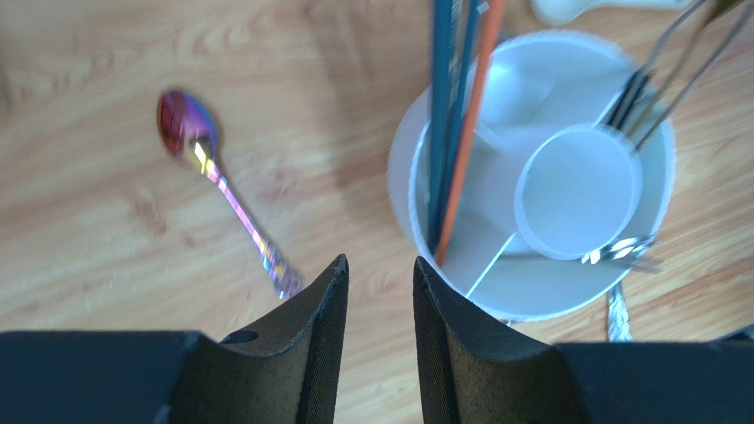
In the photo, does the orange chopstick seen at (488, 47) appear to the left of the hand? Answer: no
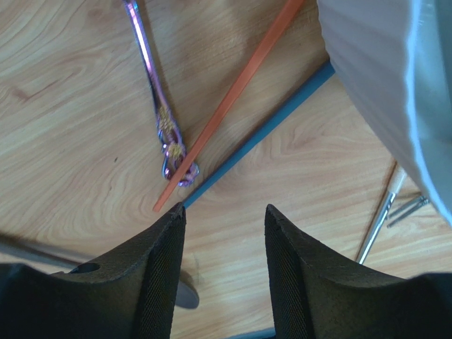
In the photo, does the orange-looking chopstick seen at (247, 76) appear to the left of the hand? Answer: no
